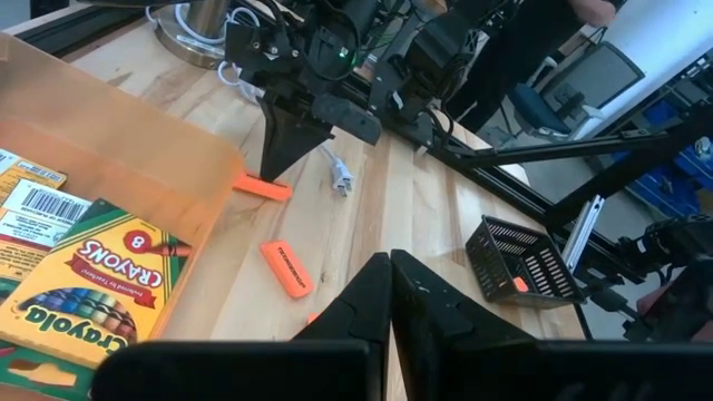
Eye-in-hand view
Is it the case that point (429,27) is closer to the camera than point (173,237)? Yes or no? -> No.
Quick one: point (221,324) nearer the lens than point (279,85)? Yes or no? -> Yes.
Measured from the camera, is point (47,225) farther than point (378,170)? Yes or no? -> No.
